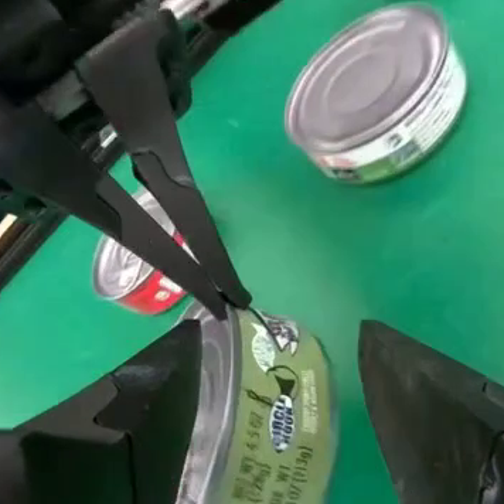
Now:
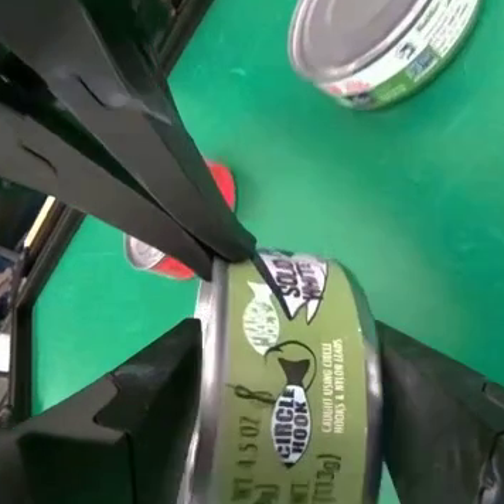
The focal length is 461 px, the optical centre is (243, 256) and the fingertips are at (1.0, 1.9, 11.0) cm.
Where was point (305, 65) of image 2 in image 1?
[298, 133]
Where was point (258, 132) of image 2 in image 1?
[242, 182]
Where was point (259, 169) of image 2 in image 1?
[238, 216]
